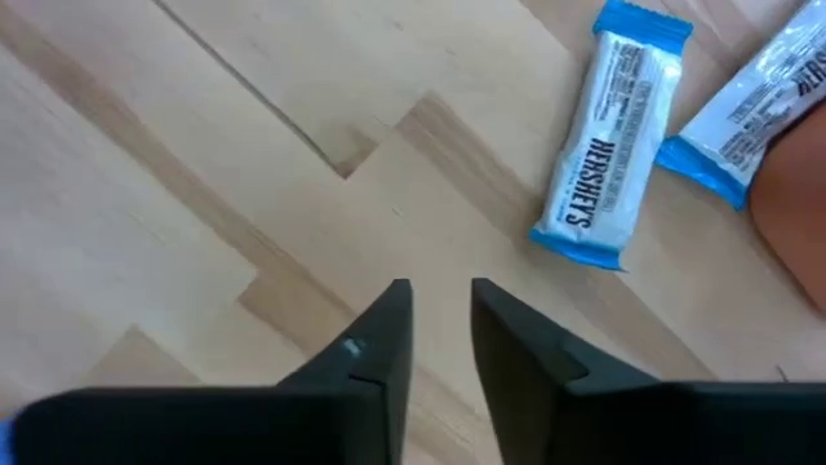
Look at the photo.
How far in front of the end effector tip, along its axis, is the blue-and-white packet seen at 584,227? No need to be exact. Spell it out.
Thirty-nine millimetres

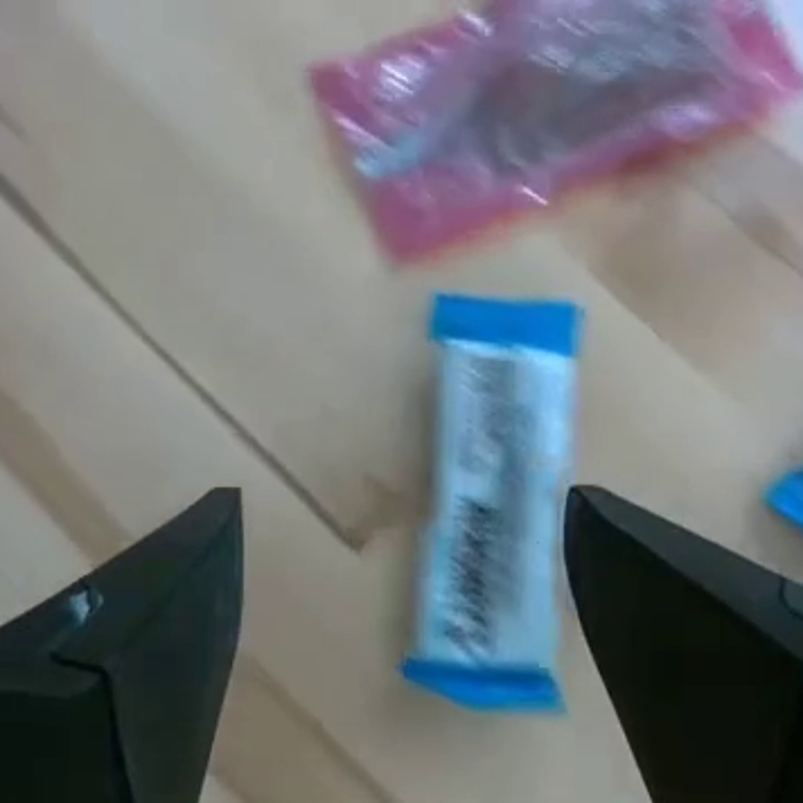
How far in front of the end effector tip, along its axis, is the blue-and-white packet seen at 486,641? No need to be exact. Spell it out.
Thirty-two millimetres

